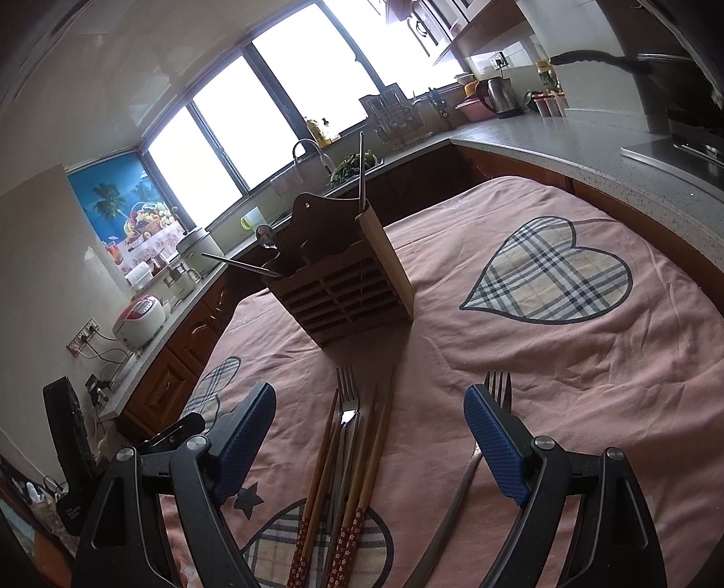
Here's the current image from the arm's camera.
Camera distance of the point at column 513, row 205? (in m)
0.407 m

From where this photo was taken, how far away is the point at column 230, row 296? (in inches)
58.8 in

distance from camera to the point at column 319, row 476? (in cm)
20.7 cm

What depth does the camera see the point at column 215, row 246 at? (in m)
1.690 m

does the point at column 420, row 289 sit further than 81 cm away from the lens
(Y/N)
N

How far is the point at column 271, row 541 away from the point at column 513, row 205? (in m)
0.559 m

